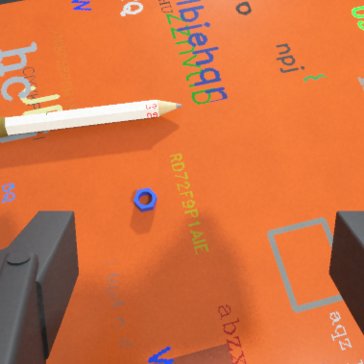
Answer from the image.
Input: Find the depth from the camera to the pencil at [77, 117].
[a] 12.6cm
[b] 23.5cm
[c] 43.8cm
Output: b
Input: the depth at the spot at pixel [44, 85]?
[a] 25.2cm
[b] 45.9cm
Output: a
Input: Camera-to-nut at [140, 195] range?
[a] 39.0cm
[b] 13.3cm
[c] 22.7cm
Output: c
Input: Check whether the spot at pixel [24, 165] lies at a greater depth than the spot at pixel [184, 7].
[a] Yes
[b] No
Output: b
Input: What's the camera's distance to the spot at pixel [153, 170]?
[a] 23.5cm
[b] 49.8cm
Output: a
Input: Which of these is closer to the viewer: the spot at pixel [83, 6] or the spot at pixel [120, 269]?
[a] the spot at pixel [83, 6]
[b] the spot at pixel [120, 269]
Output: b
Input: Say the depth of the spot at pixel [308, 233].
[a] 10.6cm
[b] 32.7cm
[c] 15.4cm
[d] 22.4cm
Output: d
